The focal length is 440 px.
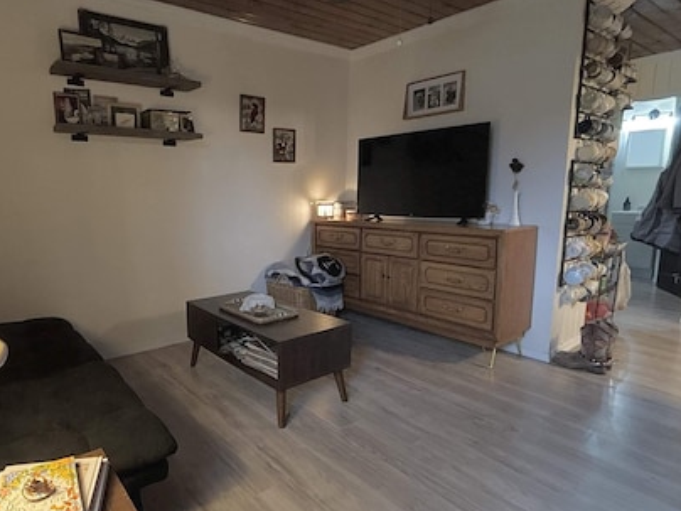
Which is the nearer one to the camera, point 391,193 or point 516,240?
point 516,240

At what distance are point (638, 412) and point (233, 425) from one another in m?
2.03

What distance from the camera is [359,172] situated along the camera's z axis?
3873mm

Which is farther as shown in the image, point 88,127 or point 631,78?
point 631,78

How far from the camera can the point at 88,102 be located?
2.52 metres

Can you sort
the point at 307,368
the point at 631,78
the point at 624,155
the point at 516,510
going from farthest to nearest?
the point at 624,155 > the point at 631,78 > the point at 307,368 > the point at 516,510

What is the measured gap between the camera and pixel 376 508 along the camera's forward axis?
1.66m

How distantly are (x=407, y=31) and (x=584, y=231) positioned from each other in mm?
1987

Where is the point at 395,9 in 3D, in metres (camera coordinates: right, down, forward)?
(0.34, -1.71, 3.20)

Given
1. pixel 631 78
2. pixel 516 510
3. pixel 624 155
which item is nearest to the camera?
pixel 516 510

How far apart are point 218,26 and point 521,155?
2.29 m

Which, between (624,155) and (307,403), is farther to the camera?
(624,155)

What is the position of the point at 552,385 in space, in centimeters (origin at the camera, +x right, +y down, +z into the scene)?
(117, 74, 280)

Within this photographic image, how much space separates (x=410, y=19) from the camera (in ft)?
11.2

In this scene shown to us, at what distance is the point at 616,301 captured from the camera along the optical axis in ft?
13.6

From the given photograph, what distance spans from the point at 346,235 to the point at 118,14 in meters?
2.25

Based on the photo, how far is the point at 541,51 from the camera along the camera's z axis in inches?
120

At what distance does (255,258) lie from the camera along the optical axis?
11.9 ft

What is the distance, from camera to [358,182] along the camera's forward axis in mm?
3924

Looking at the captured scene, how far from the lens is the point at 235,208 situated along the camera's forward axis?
3.40m

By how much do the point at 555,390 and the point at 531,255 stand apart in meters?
0.87

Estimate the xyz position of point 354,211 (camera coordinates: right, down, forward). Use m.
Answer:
(0.08, -0.40, 4.16)

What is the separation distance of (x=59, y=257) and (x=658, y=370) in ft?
12.4
